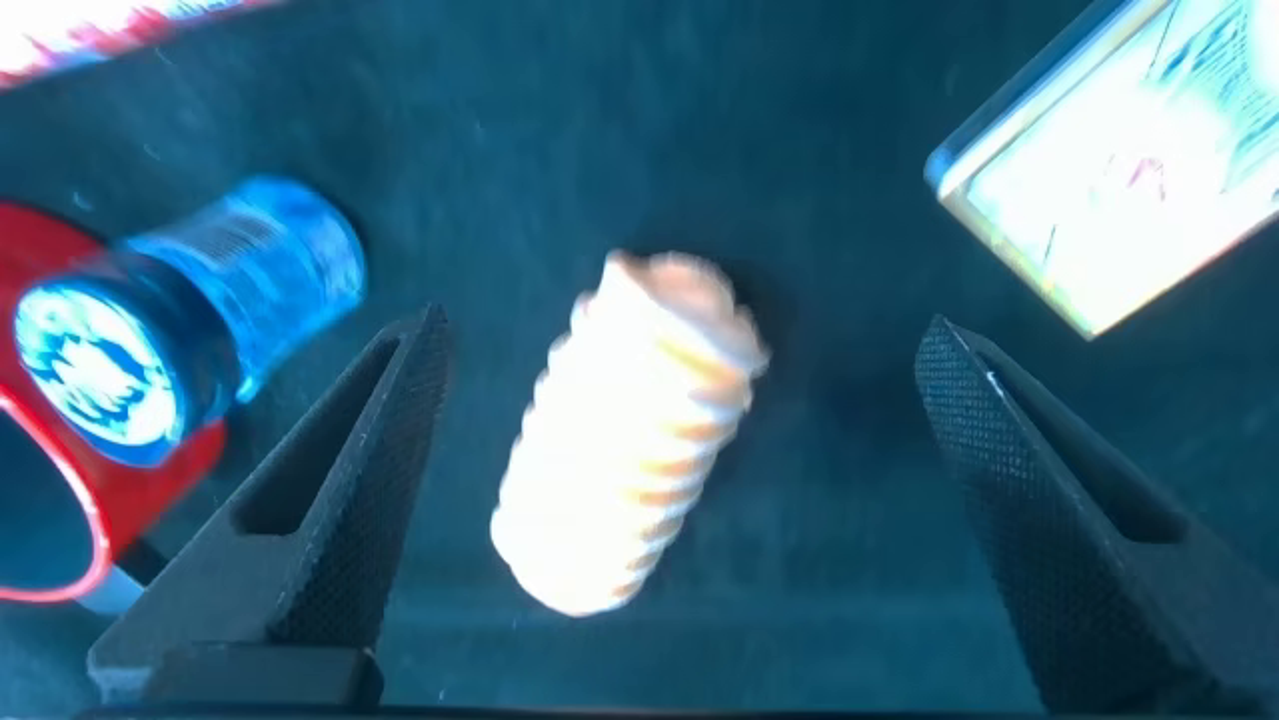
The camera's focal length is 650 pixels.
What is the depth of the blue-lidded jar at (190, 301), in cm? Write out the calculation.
Actual size ≈ 4.7 cm
Edges: (144, 235), (255, 392)
Size in the image = √((255 − 144)² + (392 − 235)²) = 192 px
Distance = focal length × actual size ÷ size in the image = 650 × 4.7 ÷ 192 = 15.9 cm
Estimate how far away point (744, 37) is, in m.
0.159
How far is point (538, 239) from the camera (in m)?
0.199
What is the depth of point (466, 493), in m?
0.269
